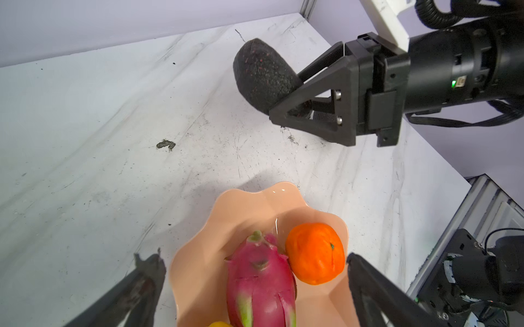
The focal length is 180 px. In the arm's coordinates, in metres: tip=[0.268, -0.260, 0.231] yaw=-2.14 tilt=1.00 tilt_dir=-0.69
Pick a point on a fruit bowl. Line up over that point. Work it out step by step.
Fruit bowl: pixel (254, 198)
Spot straight below the gripper: (233, 272)
Offset right in the image ≈ 0.028 m
Offset up in the image ≈ 0.092 m
Image right, in the arm's axes = (cos(yaw), sin(yaw)) = (cos(-2.14), sin(-2.14)) = (-0.539, -0.842)
Image up, in the arm's axes = (-sin(yaw), cos(yaw)) = (0.842, -0.539)
Move = offset right × image right + offset up × image up = 0.028 × (-0.539, -0.842) + 0.092 × (0.842, -0.539) = (0.062, -0.073) m
New position = tip + move = (0.268, -0.260) + (0.062, -0.073) = (0.330, -0.333) m
Distance to move = √(0.062² + (-0.073)²) = 0.096 m
Lined up to begin with (within 0.02 m)? 0.096 ≥ 0.02, so no
